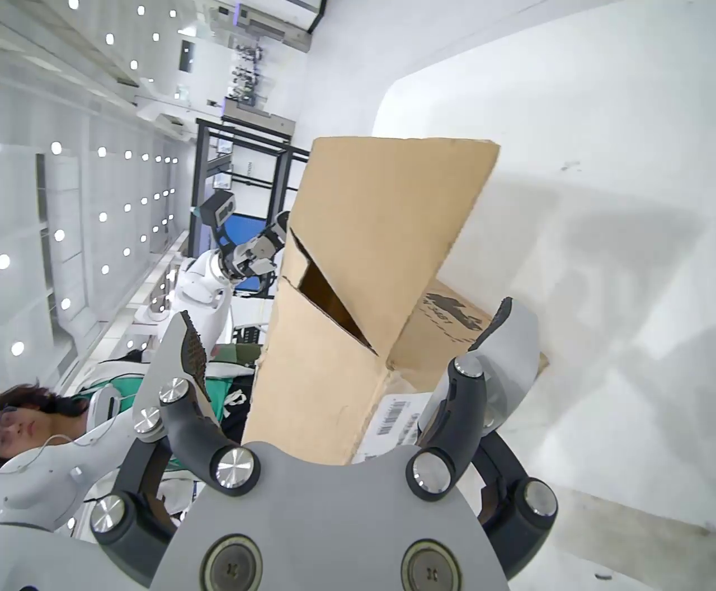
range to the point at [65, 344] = 370.0cm
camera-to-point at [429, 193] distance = 12.5cm
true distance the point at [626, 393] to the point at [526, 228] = 14.6cm
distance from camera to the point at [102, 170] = 395.5cm
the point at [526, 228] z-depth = 23.6cm
